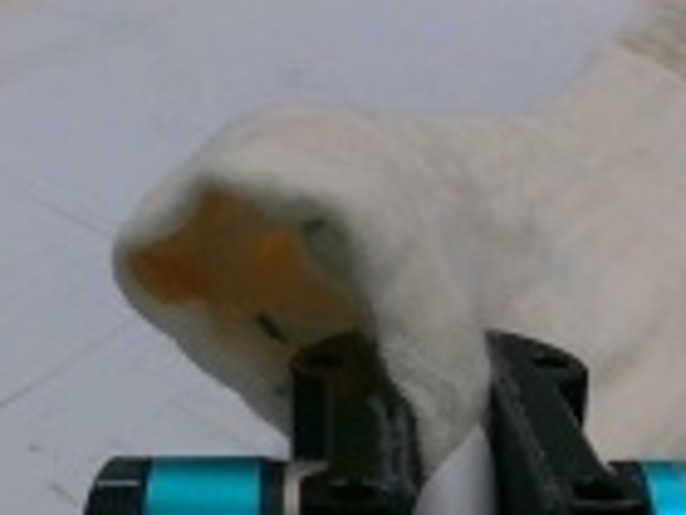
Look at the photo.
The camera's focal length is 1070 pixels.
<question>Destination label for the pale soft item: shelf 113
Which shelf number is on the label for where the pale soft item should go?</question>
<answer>Shelf 113</answer>
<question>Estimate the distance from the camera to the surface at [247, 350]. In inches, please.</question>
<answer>About 5 inches.</answer>
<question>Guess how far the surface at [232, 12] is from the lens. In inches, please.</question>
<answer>The depth is 20 inches.</answer>
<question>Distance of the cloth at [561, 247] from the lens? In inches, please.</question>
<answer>8 inches.</answer>
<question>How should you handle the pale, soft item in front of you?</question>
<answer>Pinch a fold of it firmly between your fingers and lift slowly so it doesn't slip or snag.</answer>
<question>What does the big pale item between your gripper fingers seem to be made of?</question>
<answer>Soft fabric</answer>
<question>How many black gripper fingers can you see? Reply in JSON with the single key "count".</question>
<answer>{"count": 2}</answer>
